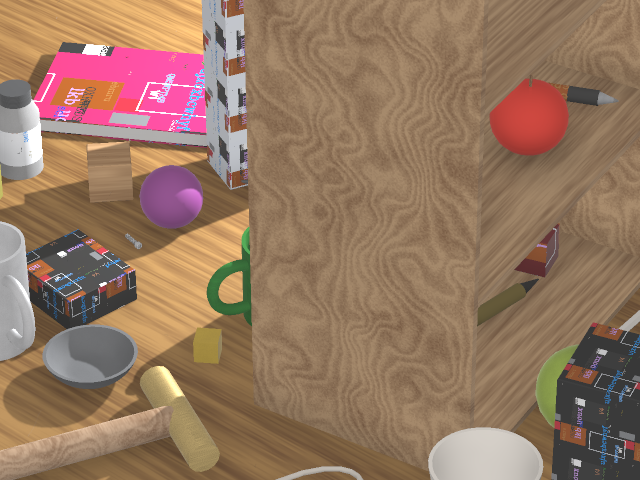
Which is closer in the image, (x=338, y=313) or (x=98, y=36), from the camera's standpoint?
(x=338, y=313)

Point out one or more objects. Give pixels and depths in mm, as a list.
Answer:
- box (78,280): 2267 mm
- bowl (90,356): 2227 mm

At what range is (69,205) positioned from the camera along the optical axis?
241.7cm

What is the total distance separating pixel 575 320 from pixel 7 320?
0.479 meters

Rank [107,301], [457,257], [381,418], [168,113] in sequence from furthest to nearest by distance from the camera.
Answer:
[168,113]
[107,301]
[381,418]
[457,257]

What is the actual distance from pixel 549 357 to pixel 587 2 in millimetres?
340

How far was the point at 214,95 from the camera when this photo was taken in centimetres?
240.9

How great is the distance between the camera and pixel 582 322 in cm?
225.8

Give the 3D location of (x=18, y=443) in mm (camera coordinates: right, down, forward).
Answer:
(-243, 164, 2140)

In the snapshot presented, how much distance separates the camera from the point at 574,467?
1937 millimetres

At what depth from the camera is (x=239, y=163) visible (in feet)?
7.951

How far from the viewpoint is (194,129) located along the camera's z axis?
2493mm

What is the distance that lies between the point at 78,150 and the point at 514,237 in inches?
22.64

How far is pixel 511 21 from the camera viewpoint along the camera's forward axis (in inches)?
78.80

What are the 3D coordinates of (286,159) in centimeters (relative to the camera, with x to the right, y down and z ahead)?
(-2.5, -6.1, 201.9)

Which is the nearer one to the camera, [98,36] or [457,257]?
[457,257]

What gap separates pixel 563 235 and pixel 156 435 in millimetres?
449

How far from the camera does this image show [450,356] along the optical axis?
2.032 meters
